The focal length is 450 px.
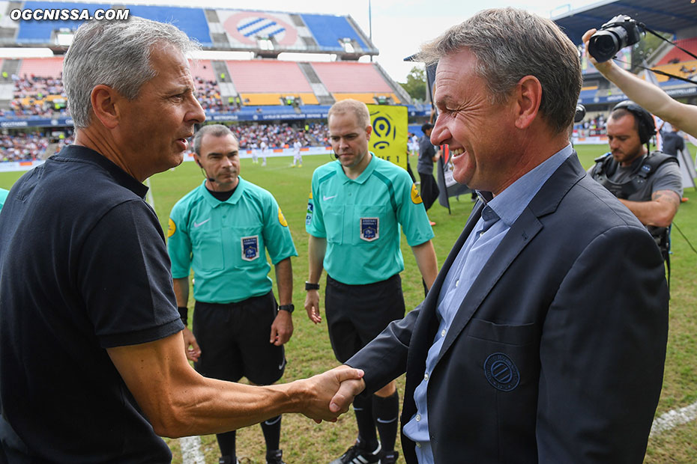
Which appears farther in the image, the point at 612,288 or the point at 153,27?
the point at 153,27

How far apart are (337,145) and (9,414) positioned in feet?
9.16

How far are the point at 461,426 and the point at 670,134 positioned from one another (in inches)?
549

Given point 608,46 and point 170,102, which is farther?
point 608,46

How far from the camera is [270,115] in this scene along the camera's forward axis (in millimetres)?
50906

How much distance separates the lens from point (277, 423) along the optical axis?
350 centimetres

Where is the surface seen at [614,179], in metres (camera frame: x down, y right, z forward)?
(-0.48, 2.40, 4.09)

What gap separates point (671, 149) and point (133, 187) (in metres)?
14.2

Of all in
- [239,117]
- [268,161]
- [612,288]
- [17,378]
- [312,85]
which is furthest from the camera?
[312,85]

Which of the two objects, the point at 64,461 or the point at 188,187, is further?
the point at 188,187

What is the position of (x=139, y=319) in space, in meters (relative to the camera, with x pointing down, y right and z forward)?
(0.27, -0.65, 1.41)

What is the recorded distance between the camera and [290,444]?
3.72 metres

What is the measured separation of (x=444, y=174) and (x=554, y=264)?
9.73 metres

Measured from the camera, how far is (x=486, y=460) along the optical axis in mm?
1364

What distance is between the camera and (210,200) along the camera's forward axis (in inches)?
143

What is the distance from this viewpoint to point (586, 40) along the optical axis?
9.41 ft

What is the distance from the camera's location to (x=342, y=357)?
3.84m

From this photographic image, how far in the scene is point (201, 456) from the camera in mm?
3637

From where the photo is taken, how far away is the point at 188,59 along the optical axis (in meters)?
1.88

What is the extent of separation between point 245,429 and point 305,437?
60 centimetres

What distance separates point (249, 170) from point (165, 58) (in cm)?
2545

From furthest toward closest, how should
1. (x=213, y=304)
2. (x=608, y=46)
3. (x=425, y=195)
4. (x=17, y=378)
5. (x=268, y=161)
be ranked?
(x=268, y=161), (x=425, y=195), (x=213, y=304), (x=608, y=46), (x=17, y=378)

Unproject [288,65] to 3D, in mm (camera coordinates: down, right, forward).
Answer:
(-22587, -8172, 61531)
